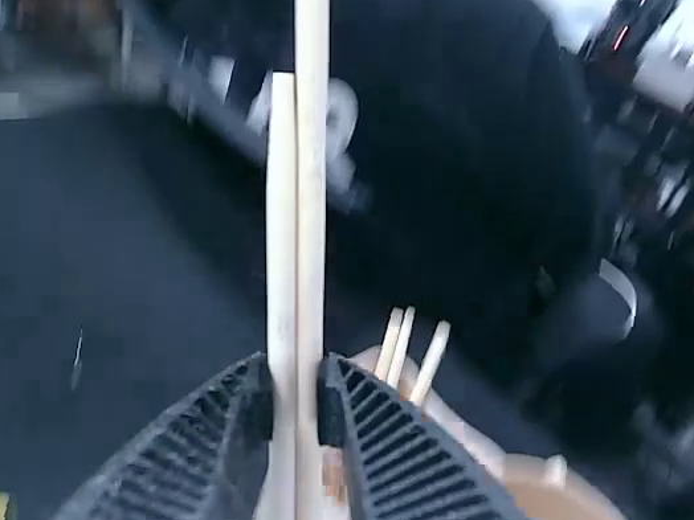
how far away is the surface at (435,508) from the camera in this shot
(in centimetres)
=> ~9 cm.
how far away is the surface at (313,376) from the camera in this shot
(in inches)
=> ~5 in.
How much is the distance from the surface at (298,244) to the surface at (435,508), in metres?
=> ~0.06 m.
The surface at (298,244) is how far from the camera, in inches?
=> ~5 in.
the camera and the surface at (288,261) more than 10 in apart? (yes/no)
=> No.
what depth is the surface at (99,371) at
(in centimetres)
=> ~39 cm.
